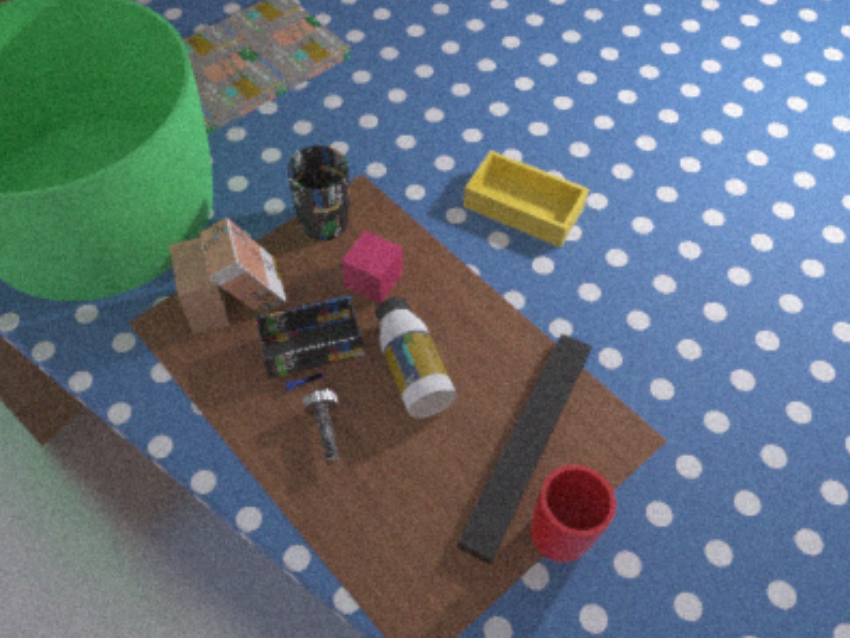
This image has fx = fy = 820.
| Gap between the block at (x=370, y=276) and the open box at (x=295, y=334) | 2.5cm |
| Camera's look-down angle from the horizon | 57 degrees |
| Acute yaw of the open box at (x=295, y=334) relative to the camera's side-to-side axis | 17 degrees |
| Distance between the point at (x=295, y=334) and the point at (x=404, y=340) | 11.1cm |
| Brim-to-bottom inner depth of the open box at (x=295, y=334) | 3.1cm |
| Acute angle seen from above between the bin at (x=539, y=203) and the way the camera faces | 64 degrees |
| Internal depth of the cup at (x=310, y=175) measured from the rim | 7.4cm |
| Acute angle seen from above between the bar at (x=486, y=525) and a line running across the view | 63 degrees |
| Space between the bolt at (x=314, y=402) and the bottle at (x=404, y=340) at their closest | 5.1cm |
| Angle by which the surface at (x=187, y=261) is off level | 0 degrees |
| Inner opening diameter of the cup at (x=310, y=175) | 5.3cm |
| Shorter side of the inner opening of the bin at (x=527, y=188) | 4.8cm |
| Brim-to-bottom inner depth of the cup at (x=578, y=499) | 6.7cm |
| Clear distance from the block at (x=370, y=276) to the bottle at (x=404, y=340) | 2.0cm |
